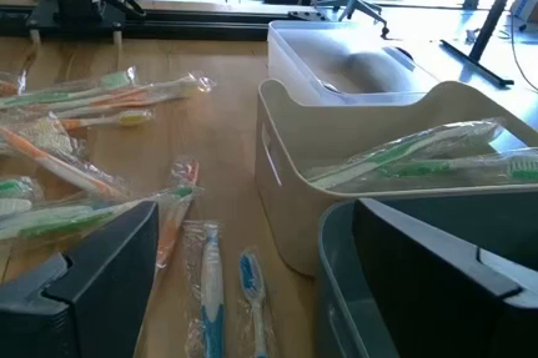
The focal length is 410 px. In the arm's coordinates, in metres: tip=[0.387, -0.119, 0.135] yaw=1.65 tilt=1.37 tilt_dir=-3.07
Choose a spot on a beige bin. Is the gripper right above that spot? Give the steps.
Beige bin: at (310, 136)
Where the gripper would land: below the image
Gap right in the image ≈ 0.071 m
Gap up in the image ≈ 0.222 m
Image right, in the arm's axes = (cos(yaw), sin(yaw)) = (cos(1.65), sin(1.65)) = (-0.079, 0.997)
Image up, in the arm's axes = (-sin(yaw), cos(yaw)) = (-0.997, -0.079)
Move = gap right · image right + gap up · image up = 0.071 · (-0.079, 0.997) + 0.222 · (-0.997, -0.079) = (-0.227, 0.053) m
Target = tip + move = (0.387, -0.119) + (-0.227, 0.053) = (0.160, -0.066) m
Distance to move = √((-0.227)² + 0.053²) = 0.233 m
Lined up (within 0.02 m)? 0.233 ≥ 0.02, so no
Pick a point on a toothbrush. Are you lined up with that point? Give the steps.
Toothbrush: at (251, 277)
Where the gripper would land: below the image
Gap right in the image ≈ 0.016 m
Gap up in the image ≈ 0.086 m
Image right, in the arm's axes = (cos(yaw), sin(yaw)) = (cos(1.65), sin(1.65)) = (-0.079, 0.997)
Image up, in the arm's axes = (-sin(yaw), cos(yaw)) = (-0.997, -0.079)
Move = gap right · image right + gap up · image up = 0.016 · (-0.079, 0.997) + 0.086 · (-0.997, -0.079) = (-0.087, 0.009) m
Target = tip + move = (0.387, -0.119) + (-0.087, 0.009) = (0.300, -0.110) m
Distance to move = √((-0.087)² + 0.009²) = 0.087 m
Lined up (within 0.02 m)? 0.087 ≥ 0.02, so no
